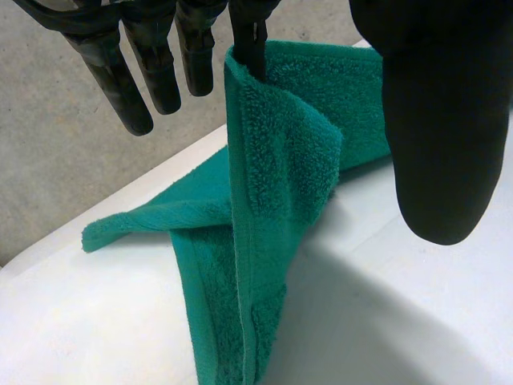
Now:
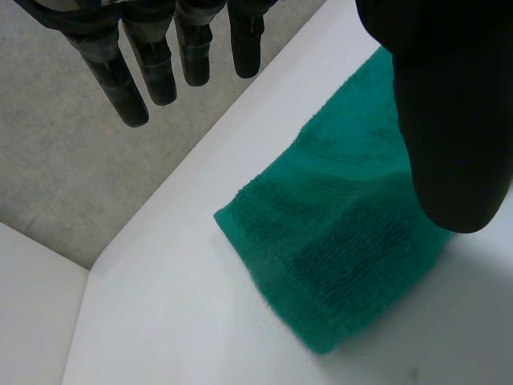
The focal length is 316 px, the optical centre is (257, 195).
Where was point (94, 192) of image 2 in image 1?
[33, 188]
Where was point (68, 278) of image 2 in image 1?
out of view
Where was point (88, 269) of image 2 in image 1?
[1, 266]
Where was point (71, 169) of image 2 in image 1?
[16, 159]
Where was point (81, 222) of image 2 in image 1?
[9, 215]
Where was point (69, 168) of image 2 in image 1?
[14, 157]
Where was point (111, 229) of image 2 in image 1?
[40, 229]
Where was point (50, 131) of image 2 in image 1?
[5, 116]
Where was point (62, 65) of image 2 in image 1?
[38, 58]
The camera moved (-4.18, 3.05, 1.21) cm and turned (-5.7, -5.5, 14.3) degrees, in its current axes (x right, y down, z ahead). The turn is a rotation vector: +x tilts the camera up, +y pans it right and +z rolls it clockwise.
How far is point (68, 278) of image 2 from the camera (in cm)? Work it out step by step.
Same point in image 1: out of view, so can't triangulate
Estimated depth ~ 56.3 cm
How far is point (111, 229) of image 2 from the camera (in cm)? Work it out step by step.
Same point in image 1: (40, 229)
Lens distortion: small
Corrected for the turn = (40, 229) rotated by (5.7, 5.5, -14.3) degrees = (94, 242)
Parallax in x = 94 - 111 = -17 px
Pixels from centre = 94 - 257 = -163 px
Depth = (focal length * move right - pixels from centre * move ahead) / parallax = (316 * (-4.18) - (-163) * 1.21) / (-17) = (-1320.88 - (-197.23)) / (-17) = -1123.65 / (-17) = 66.1 cm
